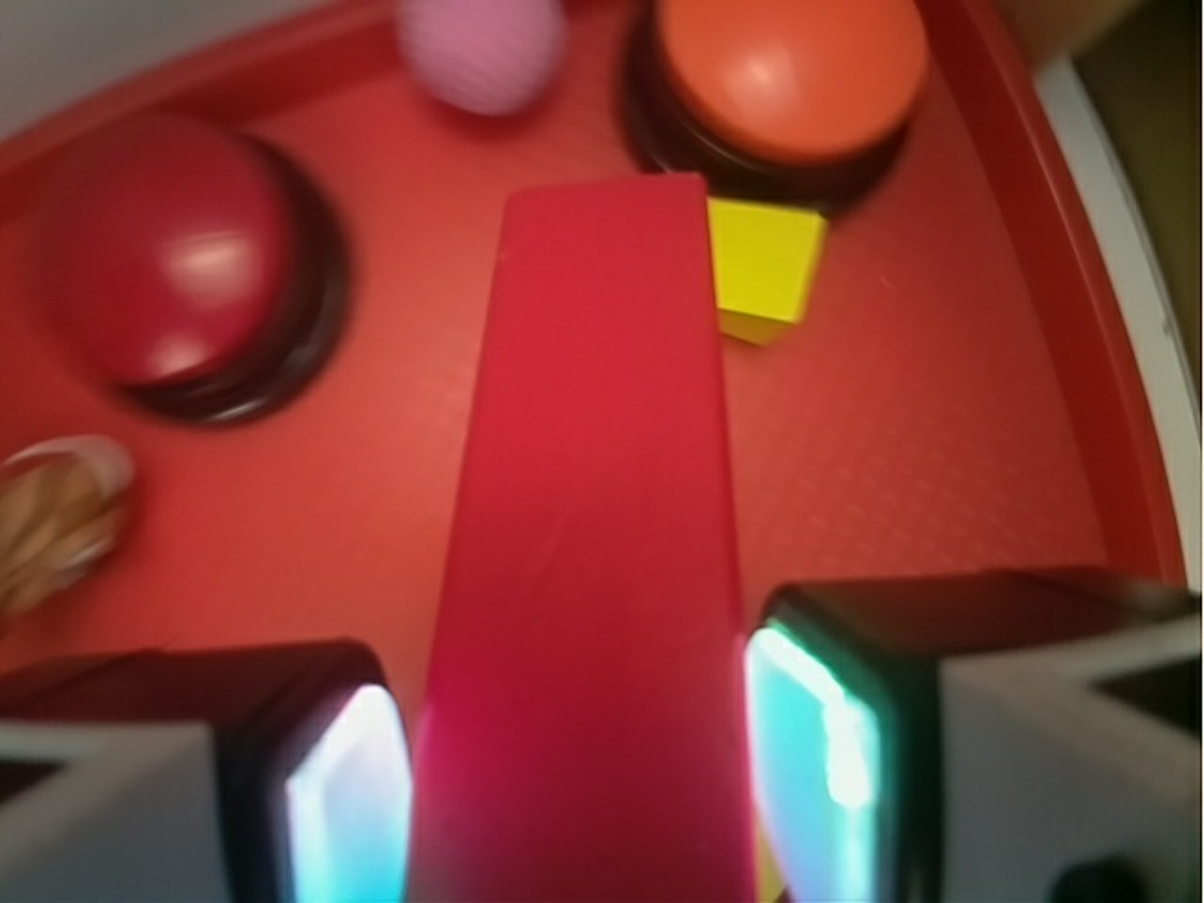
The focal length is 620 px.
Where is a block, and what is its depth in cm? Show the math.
Location: (766, 245)
Endpoints: (752, 343), (769, 206)
Span in pixels = sqrt((769 - 752)^2 + (343 - 206)^2) = 138 px
Real span ≈ 3.6 cm
Distance from the camera = focal length * real span / span in pixels = 620 * 3.6 / 138 = 16.2 cm
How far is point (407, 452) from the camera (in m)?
0.18
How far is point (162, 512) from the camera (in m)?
0.18
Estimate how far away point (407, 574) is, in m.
0.18
